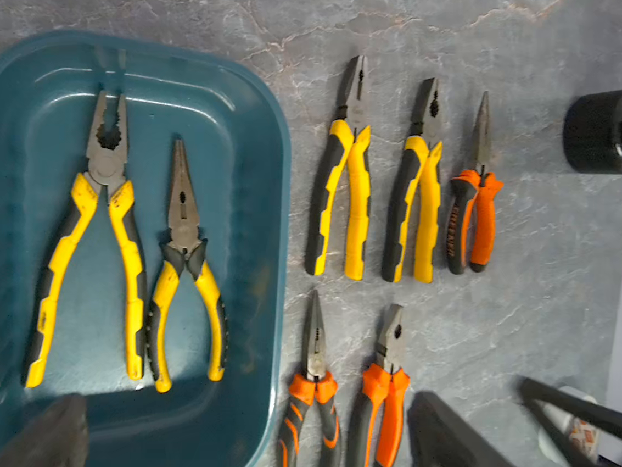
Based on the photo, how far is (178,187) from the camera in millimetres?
239

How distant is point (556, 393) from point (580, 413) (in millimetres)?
14

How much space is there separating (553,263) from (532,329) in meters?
0.08

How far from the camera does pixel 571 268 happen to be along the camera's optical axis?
1.803 feet

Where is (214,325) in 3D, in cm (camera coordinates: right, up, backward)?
(-7.2, -6.2, -26.6)

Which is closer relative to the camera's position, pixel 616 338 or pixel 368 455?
pixel 368 455

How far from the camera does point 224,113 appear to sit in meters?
0.25

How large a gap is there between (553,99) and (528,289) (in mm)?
210

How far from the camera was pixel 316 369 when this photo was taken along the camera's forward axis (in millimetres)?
327

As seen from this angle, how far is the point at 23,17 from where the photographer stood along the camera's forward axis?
18.4cm

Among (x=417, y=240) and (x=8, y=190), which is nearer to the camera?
(x=8, y=190)

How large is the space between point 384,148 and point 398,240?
0.259 ft

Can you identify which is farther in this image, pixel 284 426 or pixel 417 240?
pixel 417 240

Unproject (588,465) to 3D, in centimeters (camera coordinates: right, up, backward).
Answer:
(15.4, -12.4, -25.9)

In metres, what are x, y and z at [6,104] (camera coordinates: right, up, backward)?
(-0.157, 0.062, -0.161)

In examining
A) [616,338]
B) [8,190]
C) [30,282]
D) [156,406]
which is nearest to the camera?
[8,190]

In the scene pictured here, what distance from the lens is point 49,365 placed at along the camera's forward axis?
21.8 cm

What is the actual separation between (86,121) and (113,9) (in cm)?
7.2

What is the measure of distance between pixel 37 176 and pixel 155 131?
78 millimetres

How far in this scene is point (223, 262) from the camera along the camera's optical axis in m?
0.28

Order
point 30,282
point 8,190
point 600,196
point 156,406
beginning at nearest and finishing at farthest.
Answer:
point 8,190 < point 30,282 < point 156,406 < point 600,196

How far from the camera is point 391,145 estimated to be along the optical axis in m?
0.36

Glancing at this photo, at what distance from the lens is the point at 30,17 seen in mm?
186
